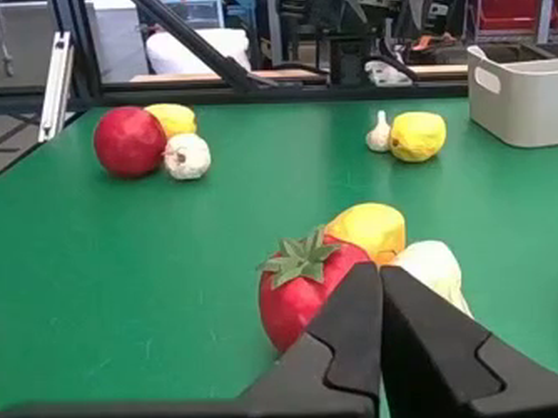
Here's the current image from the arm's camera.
Should a hand pushing the garlic bulb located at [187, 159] toward the gripper rest on its right side, camera's view? -> no
Shove the lemon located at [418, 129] away from the garlic bulb: does it go left or right in this picture? -> right
